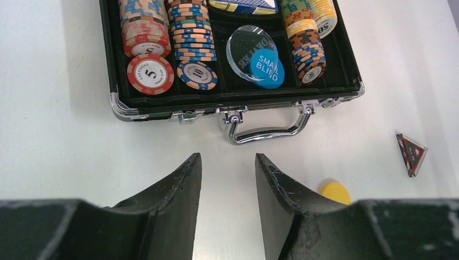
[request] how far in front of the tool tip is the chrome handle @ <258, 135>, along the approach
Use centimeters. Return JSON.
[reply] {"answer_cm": 7.7}
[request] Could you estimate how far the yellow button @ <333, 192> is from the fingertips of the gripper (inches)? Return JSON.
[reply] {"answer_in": 7.9}
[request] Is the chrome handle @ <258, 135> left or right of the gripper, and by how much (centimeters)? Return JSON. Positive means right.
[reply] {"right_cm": 3.3}
